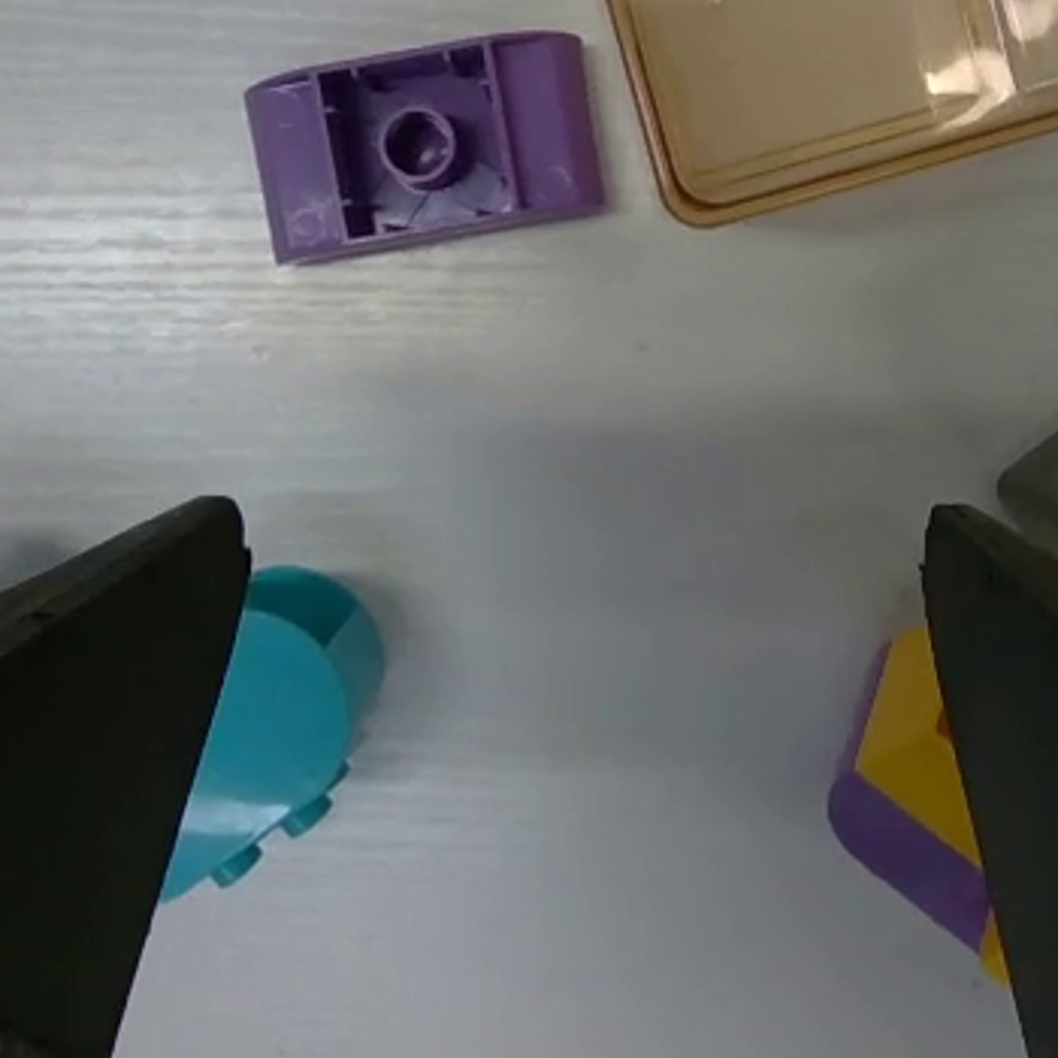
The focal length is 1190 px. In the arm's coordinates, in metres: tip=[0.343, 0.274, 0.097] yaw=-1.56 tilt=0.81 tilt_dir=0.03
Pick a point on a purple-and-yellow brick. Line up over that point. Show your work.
Purple-and-yellow brick: at (896, 802)
Going straight down, the gripper lands at: (605, 452)
Error right in the picture ≈ 0.050 m
Error up in the picture ≈ -0.056 m
Picture right, in the arm's axes = (cos(yaw), sin(yaw)) = (cos(-1.56), sin(-1.56)) = (0.011, -1.000)
Picture up, in the arm's axes = (-sin(yaw), cos(yaw)) = (1.000, 0.011)
Move = error right × picture right + error up × picture up = 0.050 × (0.011, -1.000) + (-0.056) × (1.000, 0.011) = (-0.055, -0.051) m
New position = tip + move = (0.343, 0.274) + (-0.055, -0.051) = (0.288, 0.223) m
Distance to move = √((-0.055)² + (-0.051)²) = 0.075 m
Lined up to begin with (within 0.02 m)? 0.075 ≥ 0.02, so no
